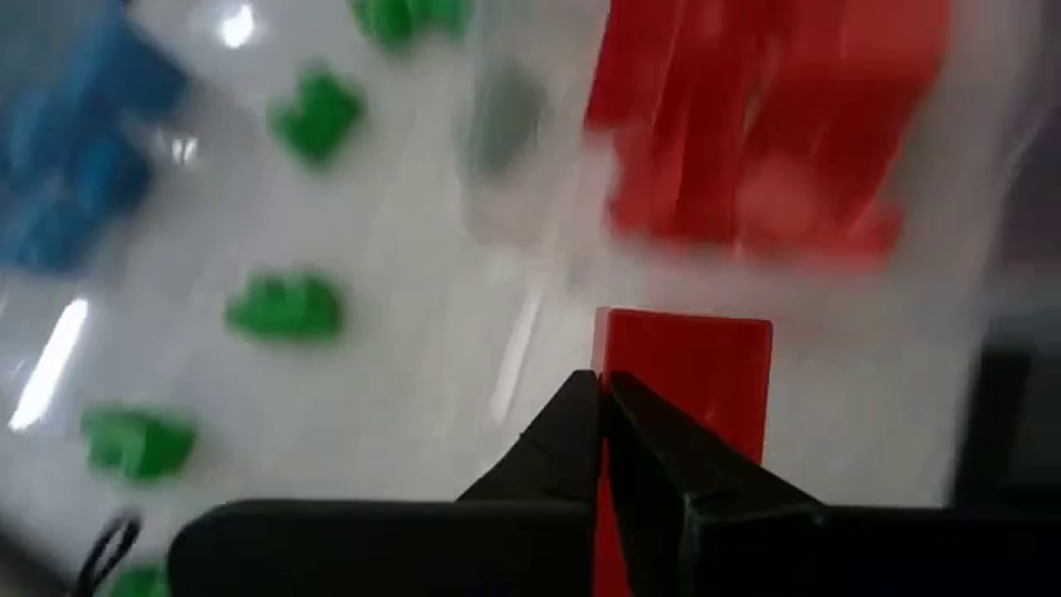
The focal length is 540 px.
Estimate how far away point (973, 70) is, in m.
0.267
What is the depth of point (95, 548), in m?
0.369
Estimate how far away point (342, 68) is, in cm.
40.9
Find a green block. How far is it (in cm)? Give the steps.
Position in the image: (315, 121)
Endpoints: (290, 148), (341, 85)
Apparent size = √((341 - 290)² + (148 - 85)²) = 81 px
Real size ≈ 5.6 cm
Distance from the camera = focal length · real size / apparent size = 540 · 5.6 / 81 = 37.3 cm
